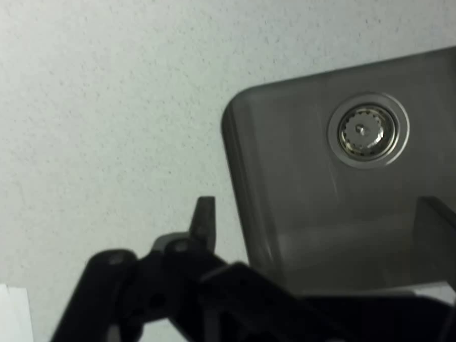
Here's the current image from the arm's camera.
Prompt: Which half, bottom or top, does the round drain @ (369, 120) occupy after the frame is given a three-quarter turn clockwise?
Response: top

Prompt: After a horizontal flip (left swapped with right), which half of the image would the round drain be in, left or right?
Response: left

